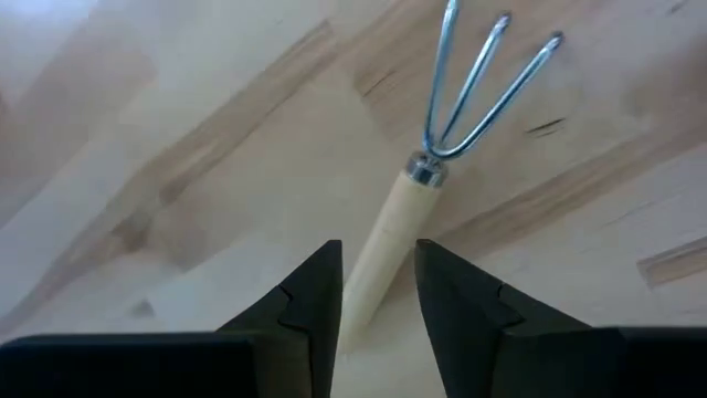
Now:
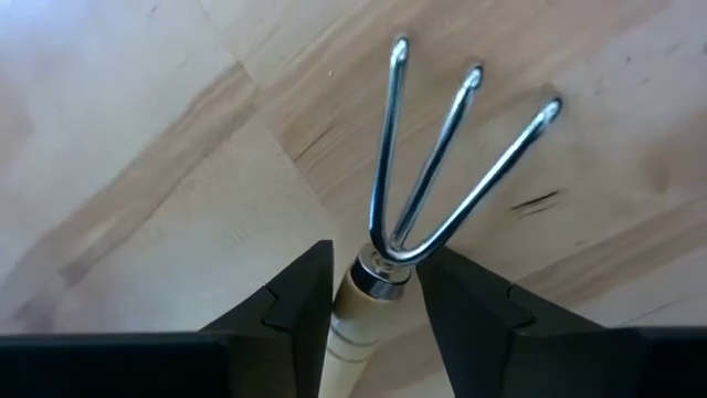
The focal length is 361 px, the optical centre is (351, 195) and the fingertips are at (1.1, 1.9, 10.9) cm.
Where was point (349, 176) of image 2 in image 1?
[405, 108]
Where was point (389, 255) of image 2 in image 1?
[435, 153]
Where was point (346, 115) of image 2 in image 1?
[406, 60]
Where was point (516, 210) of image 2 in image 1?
[530, 133]
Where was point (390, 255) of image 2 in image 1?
[436, 153]
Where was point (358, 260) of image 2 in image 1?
[411, 160]
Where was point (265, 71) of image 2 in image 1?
[346, 26]
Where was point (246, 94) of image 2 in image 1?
[329, 45]
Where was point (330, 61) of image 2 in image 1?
[398, 18]
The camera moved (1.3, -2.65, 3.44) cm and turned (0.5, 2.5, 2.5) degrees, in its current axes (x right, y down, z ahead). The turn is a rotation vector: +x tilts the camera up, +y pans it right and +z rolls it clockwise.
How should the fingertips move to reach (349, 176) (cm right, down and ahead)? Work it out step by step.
Same point in image 1: (405, 108)
Lens distortion: small
Corrected for the turn = (405, 108) rotated by (-0.5, -2.5, -2.5) degrees = (385, 110)
Shift in y = 110 - 176 = -66 px
Pixels from centre = 110 - 195 = -85 px
Depth = (focal length * move down - pixels from centre * move ahead) / shift = (361 * (-2.65) - (-85) * 3.44) / (-66) = (-956.65 - (-292.4)) / (-66) = -664.25 / (-66) = 10.1 cm
Right of the camera = (x - centre x) * depth / focal length = (349 - 351) * 10.1 / 361 = -0.1 cm
Down from the camera = (y - centre y) * depth / focal length = (176 - 195) * 10.1 / 361 = -0.5 cm
Offset = (right, down, depth) - fingertips = (-0.1, -0.5, 10.1) - (1.1, 1.9, 10.9) = (-1.2, -2.4, -0.8) cm
If I closed now, would that point be between the fingertips? no
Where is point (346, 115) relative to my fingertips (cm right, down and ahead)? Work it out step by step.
Same point in image 1: (406, 60)
Lens distortion: small
Corrected for the turn = (406, 60) rotated by (-0.5, -2.5, -2.5) degrees = (384, 62)
Shift in y = 62 - 115 = -53 px
Pixels from centre = 62 - 195 = -133 px
Depth = (focal length * move down - pixels from centre * move ahead) / shift = (361 * (-2.65) - (-133) * 3.44) / (-53) = (-956.65 - (-457.52)) / (-53) = -499.13 / (-53) = 9.4 cm
Right of the camera = (x - centre x) * depth / focal length = (346 - 351) * 9.4 / 361 = -0.1 cm
Down from the camera = (y - centre y) * depth / focal length = (115 - 195) * 9.4 / 361 = -2.1 cm
Offset = (right, down, depth) - fingertips = (-0.1, -2.1, 9.4) - (1.1, 1.9, 10.9) = (-1.2, -4.0, -1.5) cm
If I closed now, would that point be between the fingertips? no
